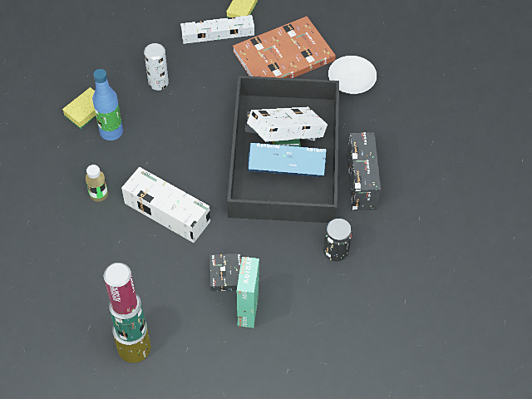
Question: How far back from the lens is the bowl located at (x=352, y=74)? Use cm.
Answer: Roughly 265 cm from the viewpoint.

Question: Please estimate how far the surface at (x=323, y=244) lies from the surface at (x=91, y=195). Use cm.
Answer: I'd say 58 cm.

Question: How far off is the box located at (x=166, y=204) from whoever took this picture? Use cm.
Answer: Depth: 235 cm.

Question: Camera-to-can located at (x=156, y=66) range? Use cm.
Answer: About 253 cm.

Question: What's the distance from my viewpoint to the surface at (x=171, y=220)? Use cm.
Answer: Depth: 235 cm.

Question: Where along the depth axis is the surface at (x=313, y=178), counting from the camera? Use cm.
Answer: About 247 cm.

